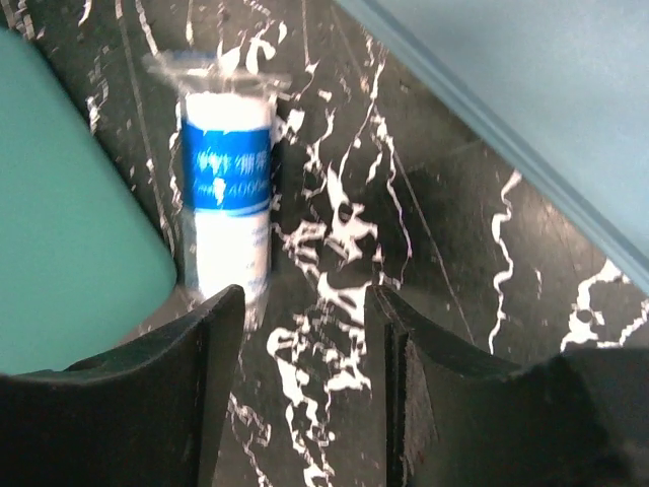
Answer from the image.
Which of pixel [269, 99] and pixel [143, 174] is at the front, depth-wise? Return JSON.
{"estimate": "pixel [269, 99]"}
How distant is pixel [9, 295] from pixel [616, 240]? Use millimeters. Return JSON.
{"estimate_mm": 199}
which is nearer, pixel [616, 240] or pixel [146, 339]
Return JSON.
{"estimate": "pixel [146, 339]"}
